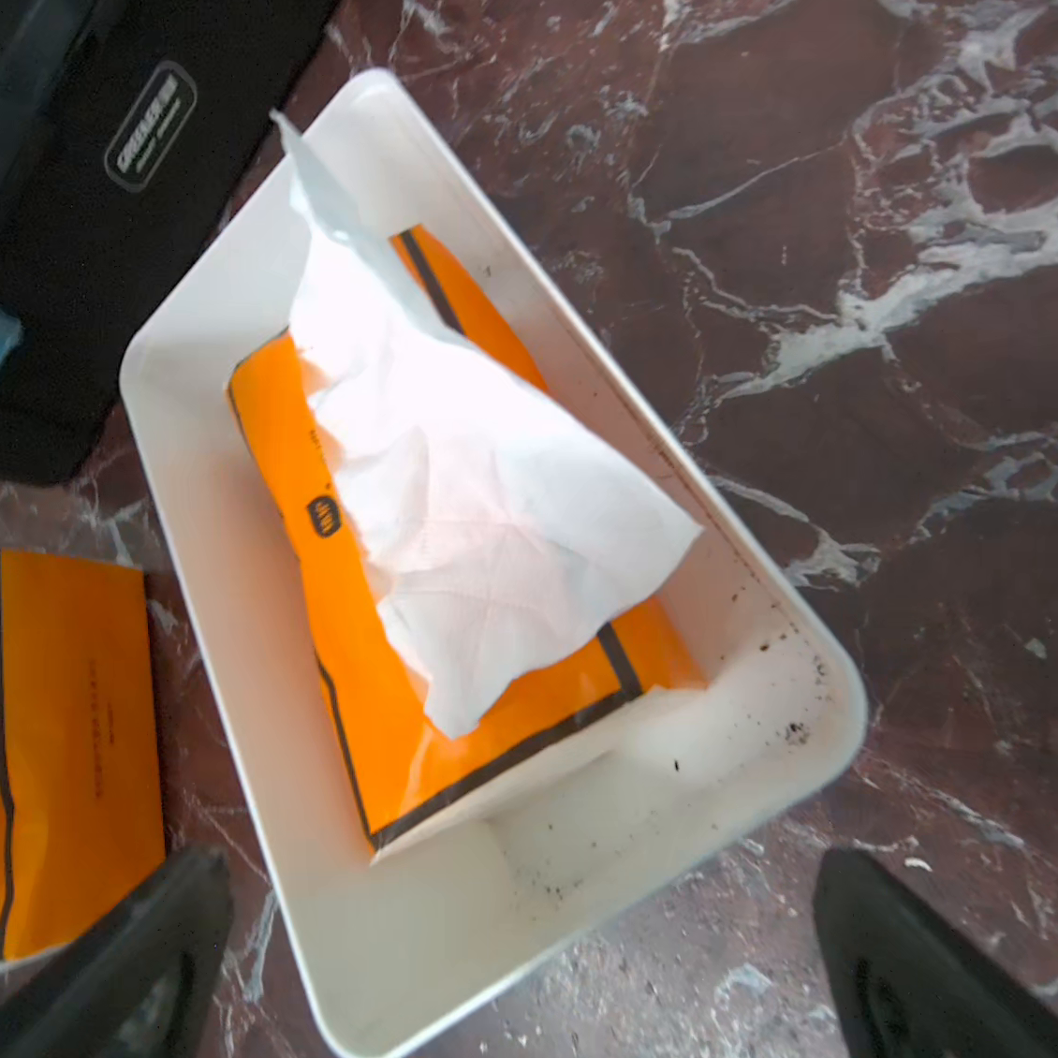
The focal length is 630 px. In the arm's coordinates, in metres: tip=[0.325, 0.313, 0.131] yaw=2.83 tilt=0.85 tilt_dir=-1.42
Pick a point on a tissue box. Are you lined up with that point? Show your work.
Tissue box: pixel (417, 757)
Where the gripper would land if lowered vertically: (688, 798)
Gap right in the image ≈ -0.045 m
Gap up in the image ≈ 0.014 m
Image right, in the arm's axes = (cos(yaw), sin(yaw)) = (cos(2.83), sin(2.83)) = (-0.952, 0.307)
Image up, in the arm's axes = (-sin(yaw), cos(yaw)) = (-0.307, -0.952)
Move = gap right · image right + gap up · image up = -0.045 · (-0.952, 0.307) + 0.014 · (-0.307, -0.952) = (0.039, -0.027) m
Goal = tip + move = (0.325, 0.313) + (0.039, -0.027) = (0.364, 0.286) m
Length of the move = √(0.039² + (-0.027)²) = 0.047 m
Lined up (within 0.02 m)? 0.047 ≥ 0.02, so no
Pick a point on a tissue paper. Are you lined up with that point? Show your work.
Tissue paper: pixel (484, 496)
Where the gripper would land if lowered vertically: (688, 798)
Gap right in the image ≈ -0.022 m
Gap up in the image ≈ 0.068 m
Image right, in the arm's axes = (cos(yaw), sin(yaw)) = (cos(2.83), sin(2.83)) = (-0.952, 0.307)
Image up, in the arm's axes = (-sin(yaw), cos(yaw)) = (-0.307, -0.952)
Move = gap right · image right + gap up · image up = -0.022 · (-0.952, 0.307) + 0.068 · (-0.307, -0.952) = (0.000, -0.071) m
Goal = tip + move = (0.325, 0.313) + (0.000, -0.071) = (0.325, 0.242) m
Length of the move = √(0.000² + (-0.071)²) = 0.071 m
Lined up (within 0.02 m)? 0.071 ≥ 0.02, so no
